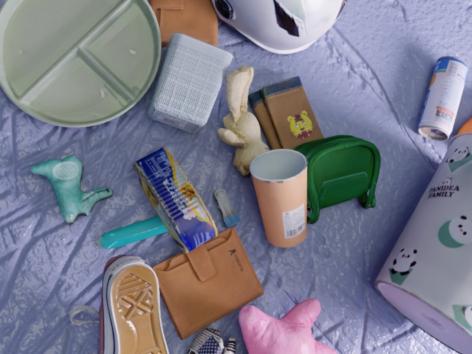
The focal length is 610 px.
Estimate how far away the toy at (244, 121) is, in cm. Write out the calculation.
Edge pixels: (229, 73), (249, 175)
Actual size: about 14.7 cm
Size in the image = sqrt((249 - 229)^2 + (175 - 73)^2) = 104 px
Distance from the camera = focal length * actual size / size in the image = 610 * 14.7 / 104 = 86.2 cm
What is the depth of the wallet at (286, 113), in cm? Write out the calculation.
Edge pixels: (270, 84), (295, 147)
Actual size: about 10.4 cm
Size in the image = sqrt((295 - 270)^2 + (147 - 84)^2) = 68 px
Distance from the camera = focal length * actual size / size in the image = 610 * 10.4 / 68 = 93.3 cm
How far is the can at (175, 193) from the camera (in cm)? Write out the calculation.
Edge pixels: (148, 154), (202, 245)
Actual size: about 14.1 cm
Size in the image = sqrt((202 - 148)^2 + (245 - 154)^2) = 106 px
Distance from the camera = focal length * actual size / size in the image = 610 * 14.1 / 106 = 81.1 cm
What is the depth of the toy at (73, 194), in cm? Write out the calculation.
Edge pixels: (50, 159), (88, 215)
Actual size: about 9.0 cm
Size in the image = sqrt((88 - 50)^2 + (215 - 159)^2) = 68 px
Distance from the camera = focal length * actual size / size in the image = 610 * 9.0 / 68 = 80.7 cm
